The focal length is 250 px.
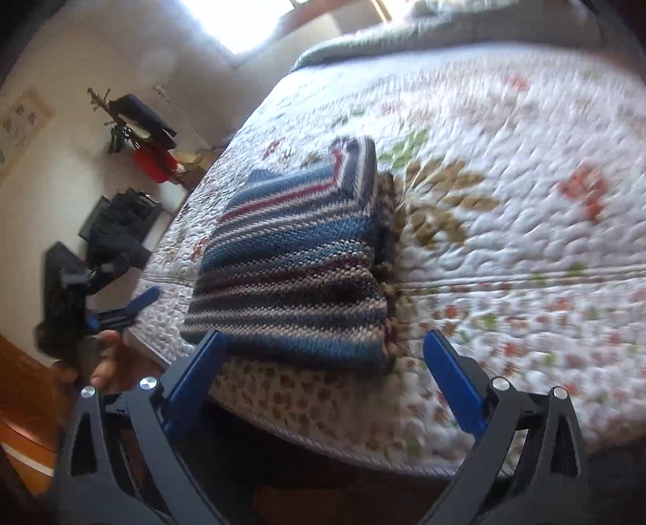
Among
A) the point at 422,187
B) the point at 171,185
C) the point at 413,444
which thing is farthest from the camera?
the point at 171,185

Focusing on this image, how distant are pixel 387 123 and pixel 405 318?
395 millimetres

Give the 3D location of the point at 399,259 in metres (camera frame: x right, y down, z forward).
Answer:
(0.082, -0.005, 0.264)

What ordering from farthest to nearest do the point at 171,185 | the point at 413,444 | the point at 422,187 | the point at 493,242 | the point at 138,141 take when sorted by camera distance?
the point at 171,185 → the point at 138,141 → the point at 422,187 → the point at 493,242 → the point at 413,444

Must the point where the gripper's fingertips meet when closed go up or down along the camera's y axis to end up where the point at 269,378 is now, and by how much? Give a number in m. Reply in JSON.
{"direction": "down", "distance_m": 0.099}

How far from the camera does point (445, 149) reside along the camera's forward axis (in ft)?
1.00

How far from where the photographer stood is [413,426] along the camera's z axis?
6.72 inches

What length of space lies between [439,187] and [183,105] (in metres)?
2.88

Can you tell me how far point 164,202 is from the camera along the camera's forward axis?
1931 millimetres

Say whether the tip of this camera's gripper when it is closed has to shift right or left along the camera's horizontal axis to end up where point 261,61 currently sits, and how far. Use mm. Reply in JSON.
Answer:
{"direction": "left", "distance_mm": 570}

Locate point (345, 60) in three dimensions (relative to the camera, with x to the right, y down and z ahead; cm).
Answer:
(10.3, -103.7, 94.2)

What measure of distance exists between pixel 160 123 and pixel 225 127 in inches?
36.12

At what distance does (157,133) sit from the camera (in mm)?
1477

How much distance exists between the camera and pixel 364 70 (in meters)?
0.72

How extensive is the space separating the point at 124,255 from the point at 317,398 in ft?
5.39

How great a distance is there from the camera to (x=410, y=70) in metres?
0.55

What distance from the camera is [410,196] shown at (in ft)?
0.97

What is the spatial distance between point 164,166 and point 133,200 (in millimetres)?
487

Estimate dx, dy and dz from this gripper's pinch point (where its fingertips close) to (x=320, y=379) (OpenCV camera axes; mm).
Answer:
(-5, 83, 108)

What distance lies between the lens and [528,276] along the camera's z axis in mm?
176

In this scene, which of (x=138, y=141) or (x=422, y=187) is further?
(x=138, y=141)

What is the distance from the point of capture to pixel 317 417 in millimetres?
216

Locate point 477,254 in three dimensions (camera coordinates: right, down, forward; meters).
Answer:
(0.155, -0.010, 0.217)

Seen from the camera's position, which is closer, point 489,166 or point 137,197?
point 489,166

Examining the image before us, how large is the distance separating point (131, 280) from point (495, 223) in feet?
6.45

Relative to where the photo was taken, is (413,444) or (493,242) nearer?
(413,444)

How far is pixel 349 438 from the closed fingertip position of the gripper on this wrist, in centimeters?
14.3
